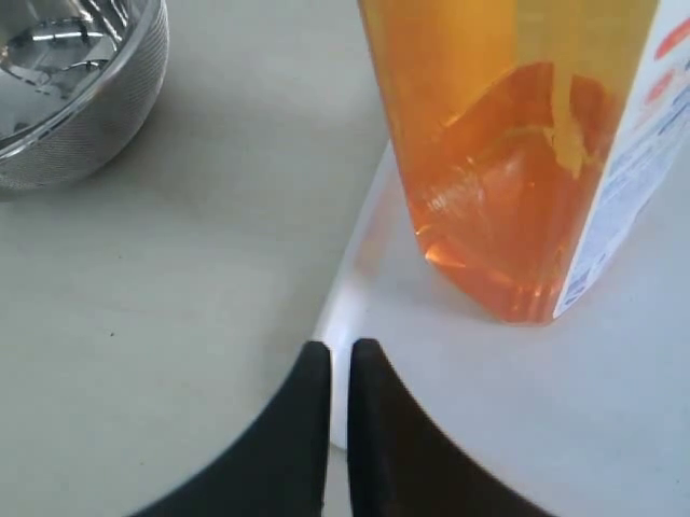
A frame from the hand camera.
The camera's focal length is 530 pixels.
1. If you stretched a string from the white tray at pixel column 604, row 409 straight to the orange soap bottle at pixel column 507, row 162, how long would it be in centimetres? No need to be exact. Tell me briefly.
Roughly 14 centimetres in a straight line.
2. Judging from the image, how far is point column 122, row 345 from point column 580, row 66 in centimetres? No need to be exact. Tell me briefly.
Around 26 centimetres, point to point.
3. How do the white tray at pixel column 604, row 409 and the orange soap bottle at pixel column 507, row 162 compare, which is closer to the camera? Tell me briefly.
It looks like the orange soap bottle is nearer.
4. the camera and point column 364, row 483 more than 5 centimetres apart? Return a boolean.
true
